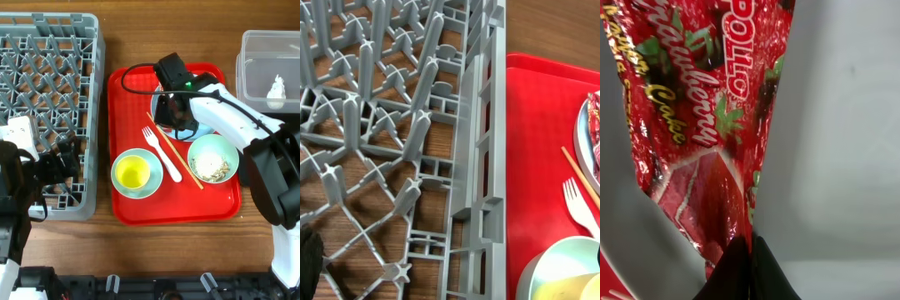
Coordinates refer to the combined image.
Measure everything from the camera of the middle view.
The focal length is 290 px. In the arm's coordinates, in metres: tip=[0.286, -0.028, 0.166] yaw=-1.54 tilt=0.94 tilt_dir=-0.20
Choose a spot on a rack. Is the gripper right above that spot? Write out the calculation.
Rack: pixel (482, 113)
Spot straight below the gripper: (397, 264)
Offset right in the image ~ 0.055 m
Offset up in the image ~ 0.125 m
Image right, in the arm's axes = (cos(yaw), sin(yaw)) = (cos(-1.54), sin(-1.54)) = (0.031, -1.000)
Image up, in the arm's axes = (-sin(yaw), cos(yaw)) = (1.000, 0.031)
Move = offset right * image right + offset up * image up = 0.055 * (0.031, -1.000) + 0.125 * (1.000, 0.031) = (0.127, -0.051) m
New position = tip + move = (0.286, -0.028) + (0.127, -0.051) = (0.413, -0.079) m
Length of the move = sqrt(0.127**2 + (-0.051)**2) = 0.137 m
Lined up (within 0.02 m)? 0.137 >= 0.02, so no
